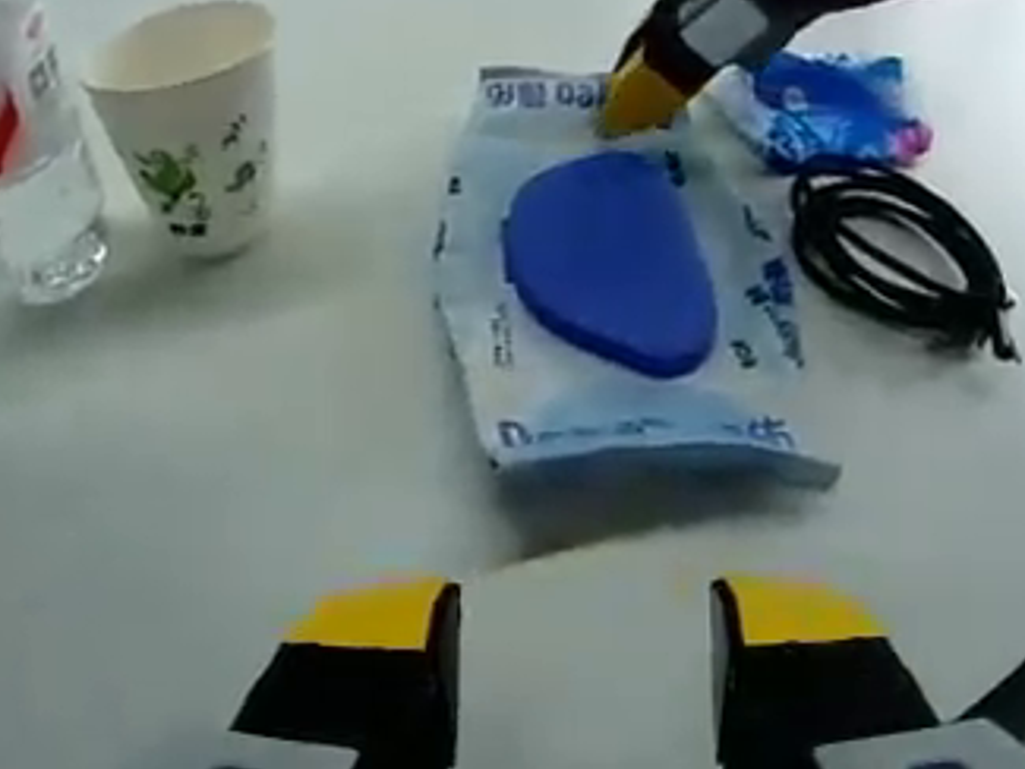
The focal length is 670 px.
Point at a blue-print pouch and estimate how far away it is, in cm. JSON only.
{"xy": [632, 423], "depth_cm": 18.3}
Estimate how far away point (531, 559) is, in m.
0.172
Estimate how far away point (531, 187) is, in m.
0.264
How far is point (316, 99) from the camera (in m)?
0.309
